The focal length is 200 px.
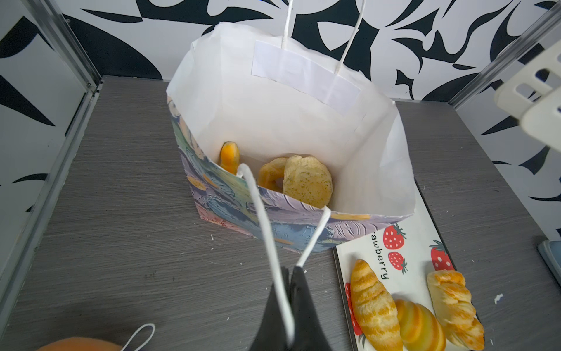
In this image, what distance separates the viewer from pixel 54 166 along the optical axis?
387 millimetres

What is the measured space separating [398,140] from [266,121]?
186 mm

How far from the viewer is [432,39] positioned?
0.559 meters

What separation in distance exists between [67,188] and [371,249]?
0.571 metres

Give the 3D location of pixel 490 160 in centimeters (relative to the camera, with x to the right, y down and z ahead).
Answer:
(67.4, -2.6, 64.9)

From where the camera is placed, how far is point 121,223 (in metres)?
0.332

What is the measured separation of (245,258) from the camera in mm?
347

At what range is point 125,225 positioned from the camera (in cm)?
33.1

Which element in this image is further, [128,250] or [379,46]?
[379,46]

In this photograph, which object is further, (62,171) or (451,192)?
(451,192)

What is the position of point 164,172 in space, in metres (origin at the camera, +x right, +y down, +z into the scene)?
(-0.243, 0.007, 0.389)

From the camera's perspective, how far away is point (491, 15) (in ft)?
1.749

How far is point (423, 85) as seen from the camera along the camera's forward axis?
68.6 cm

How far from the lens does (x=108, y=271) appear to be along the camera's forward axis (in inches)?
11.73

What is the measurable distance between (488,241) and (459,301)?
0.242 metres

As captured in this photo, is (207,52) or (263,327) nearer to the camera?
(263,327)

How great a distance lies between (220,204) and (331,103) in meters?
0.180

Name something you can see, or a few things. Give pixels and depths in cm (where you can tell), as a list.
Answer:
- ring doughnut [270, 176]
- paper bag [303, 121]: 28.8 cm
- round bun [306, 182]: 31.4 cm
